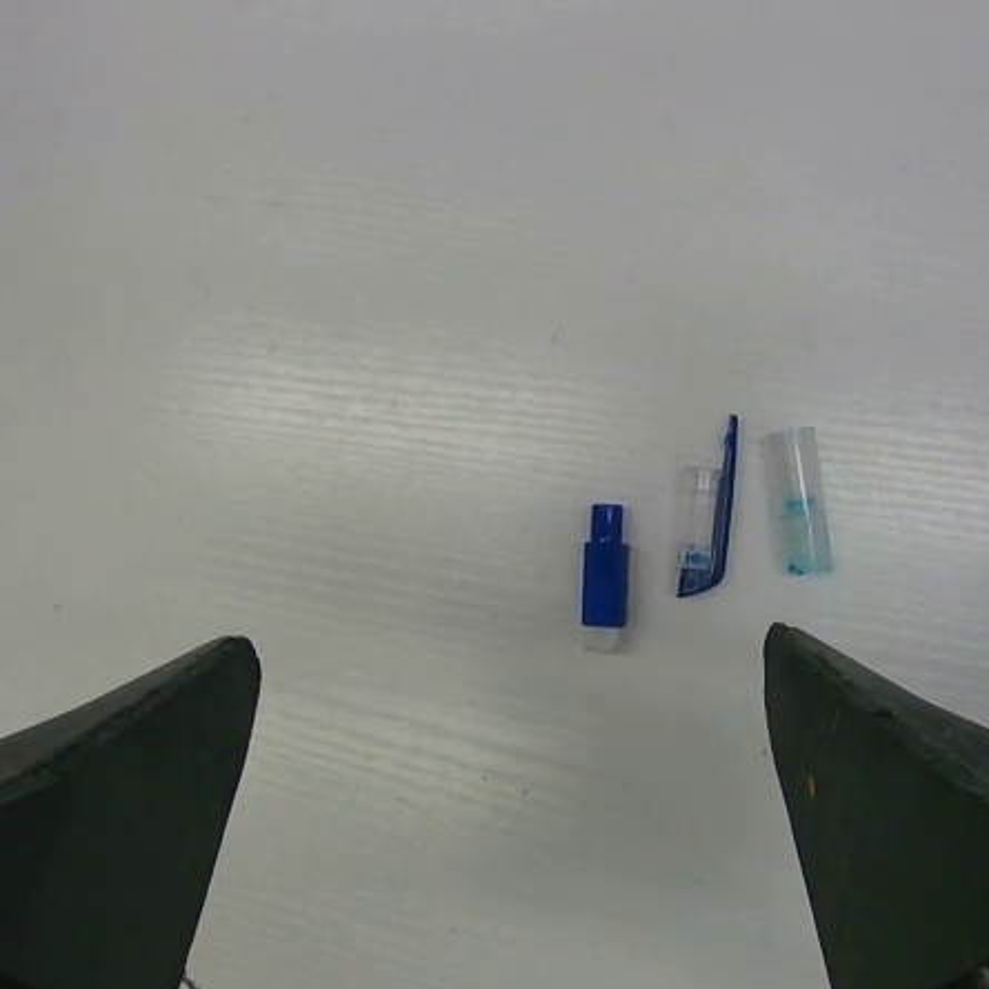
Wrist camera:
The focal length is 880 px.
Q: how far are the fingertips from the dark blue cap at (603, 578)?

8.9 cm

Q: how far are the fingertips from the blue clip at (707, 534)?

10.5 cm

